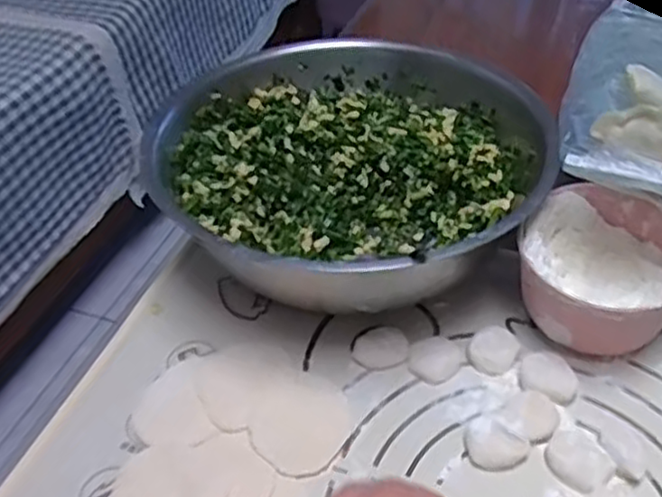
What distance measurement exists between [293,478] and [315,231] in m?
0.211

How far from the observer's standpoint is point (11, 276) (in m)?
1.019

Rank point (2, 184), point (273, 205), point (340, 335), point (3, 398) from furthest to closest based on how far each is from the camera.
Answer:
point (3, 398), point (2, 184), point (273, 205), point (340, 335)

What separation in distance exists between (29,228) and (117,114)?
22.6 cm

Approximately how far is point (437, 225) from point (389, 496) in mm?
304

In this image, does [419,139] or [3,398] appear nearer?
[419,139]

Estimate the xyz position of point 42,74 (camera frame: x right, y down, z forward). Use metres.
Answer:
(-0.396, -0.239, 1.016)

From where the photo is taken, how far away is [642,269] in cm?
51.6

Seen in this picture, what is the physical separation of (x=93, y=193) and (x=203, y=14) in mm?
413

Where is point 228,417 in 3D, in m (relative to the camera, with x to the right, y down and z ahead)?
(-0.067, 0.110, 0.477)

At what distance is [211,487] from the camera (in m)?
0.440

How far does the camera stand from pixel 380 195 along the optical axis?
60.5cm

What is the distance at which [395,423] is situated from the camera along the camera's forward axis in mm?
473

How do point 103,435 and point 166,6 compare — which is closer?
point 103,435

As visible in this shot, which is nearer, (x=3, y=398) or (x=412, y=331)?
(x=412, y=331)

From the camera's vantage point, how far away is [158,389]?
50.6 centimetres

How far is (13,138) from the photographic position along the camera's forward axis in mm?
967

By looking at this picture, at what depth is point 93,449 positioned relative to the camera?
0.469m

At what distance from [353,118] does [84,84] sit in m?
0.590

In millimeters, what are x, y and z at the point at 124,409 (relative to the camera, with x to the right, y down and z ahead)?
(-138, 108, 493)

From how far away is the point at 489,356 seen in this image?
49.7cm

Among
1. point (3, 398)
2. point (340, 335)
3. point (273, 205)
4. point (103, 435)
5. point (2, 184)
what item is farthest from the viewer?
point (3, 398)

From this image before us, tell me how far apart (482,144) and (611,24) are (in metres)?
0.141
